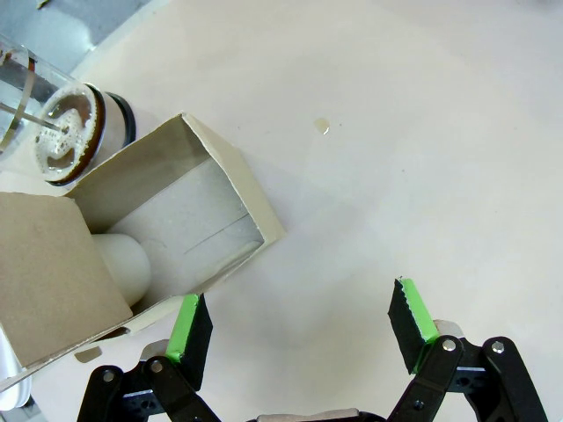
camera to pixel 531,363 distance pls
That's 204 mm.
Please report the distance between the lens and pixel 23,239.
Around 113 mm.
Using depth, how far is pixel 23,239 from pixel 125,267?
They're about 109 mm apart.
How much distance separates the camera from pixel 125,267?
218 mm, roughly.
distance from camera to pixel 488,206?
It's 219 mm away.
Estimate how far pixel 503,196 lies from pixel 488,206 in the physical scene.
Roughly 18 mm.
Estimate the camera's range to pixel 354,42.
That's 239 mm.
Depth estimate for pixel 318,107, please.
The camera is 241 mm from pixel 318,107.
